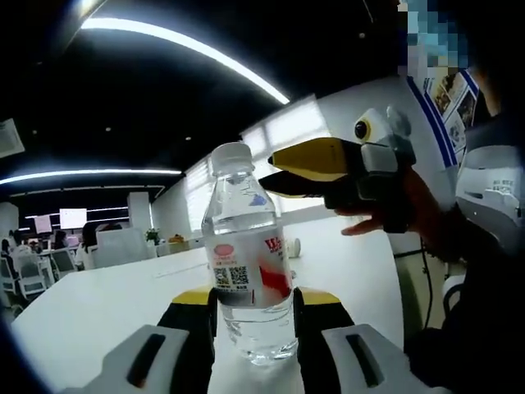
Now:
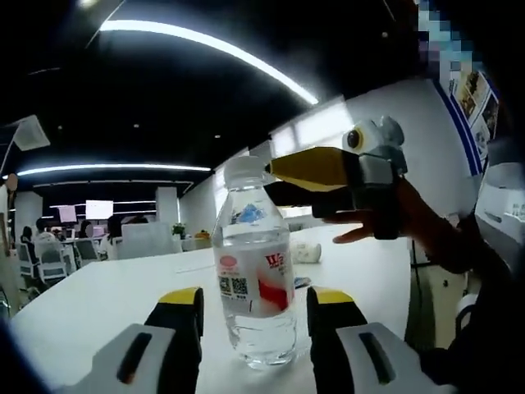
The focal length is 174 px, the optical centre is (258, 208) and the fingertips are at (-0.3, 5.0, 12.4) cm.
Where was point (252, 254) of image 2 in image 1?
[251, 240]
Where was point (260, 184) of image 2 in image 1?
[251, 170]
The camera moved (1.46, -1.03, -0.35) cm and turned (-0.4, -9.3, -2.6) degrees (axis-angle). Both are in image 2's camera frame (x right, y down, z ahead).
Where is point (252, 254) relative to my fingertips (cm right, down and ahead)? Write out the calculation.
Match in image 1: (251, 240)
Lens distortion: small
Corrected for the turn = (251, 240) rotated by (0.4, 9.3, 2.6) degrees = (278, 239)
Parallax in x = 278 − 252 = 26 px
Pixels from centre = 278 − 258 = 20 px
Depth = (focal length × move right − pixels from centre × move ahead) / parallax = (174 × 1.46 − 20 × (-0.35)) / 26 = (254.04 − (-7)) / 26 = 261.04 / 26 = 10.0 cm
Right of the camera = (x − centre x) × depth / focal length = (252 − 258) × 10.0 / 174 = -0.3 cm
Down from the camera = (y − centre y) × depth / focal length = (254 − 208) × 10.0 / 174 = 2.6 cm
From the fingertips = (right, down, depth) − fingertips = (-0.3, 2.6, 10.0) − (-0.3, 5.0, 12.4) = (0.0, -2.4, -2.4) cm
Would closing now pinch that exact spot? no
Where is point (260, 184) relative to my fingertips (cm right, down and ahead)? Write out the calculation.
Match in image 1: (251, 170)
Lens distortion: small
Corrected for the turn = (251, 170) rotated by (0.4, 9.3, 2.6) degrees = (281, 169)
Parallax in x = 281 − 260 = 21 px
Pixels from centre = 281 − 258 = 23 px
Depth = (focal length × move right − pixels from centre × move ahead) / parallax = (174 × 1.46 − 23 × (-0.35)) / 21 = (254.04 − (-8.05)) / 21 = 262.09 / 21 = 12.5 cm
Right of the camera = (x − centre x) × depth / focal length = (260 − 258) × 12.5 / 174 = 0.1 cm
Down from the camera = (y − centre y) × depth / focal length = (184 − 208) × 12.5 / 174 = -1.7 cm
From the fingertips = (right, down, depth) − fingertips = (0.1, -1.7, 12.5) − (-0.3, 5.0, 12.4) = (0.4, -6.7, 0.1) cm
Would closing now pinch that exact spot? no
